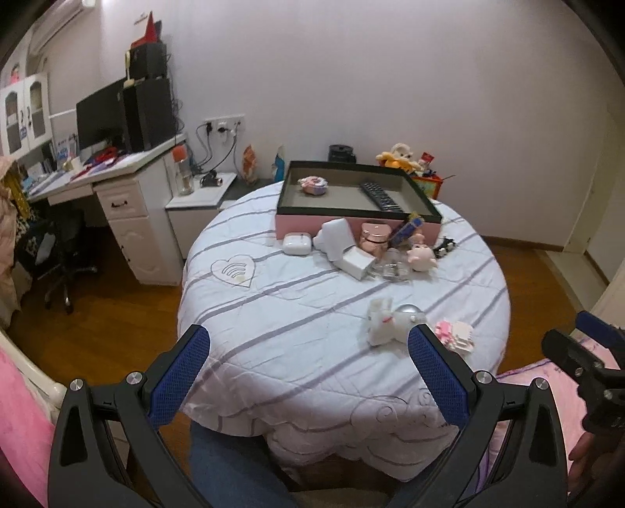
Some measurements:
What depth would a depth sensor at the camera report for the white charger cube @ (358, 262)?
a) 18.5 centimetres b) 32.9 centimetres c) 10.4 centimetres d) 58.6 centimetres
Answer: b
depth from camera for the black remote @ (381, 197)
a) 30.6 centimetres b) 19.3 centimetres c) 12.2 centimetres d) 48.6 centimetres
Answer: d
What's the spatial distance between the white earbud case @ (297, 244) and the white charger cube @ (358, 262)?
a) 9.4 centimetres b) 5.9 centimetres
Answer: a
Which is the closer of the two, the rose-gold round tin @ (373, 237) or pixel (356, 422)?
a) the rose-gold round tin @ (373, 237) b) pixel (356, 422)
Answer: b
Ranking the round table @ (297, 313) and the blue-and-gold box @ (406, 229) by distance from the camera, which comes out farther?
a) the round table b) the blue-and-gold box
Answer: b
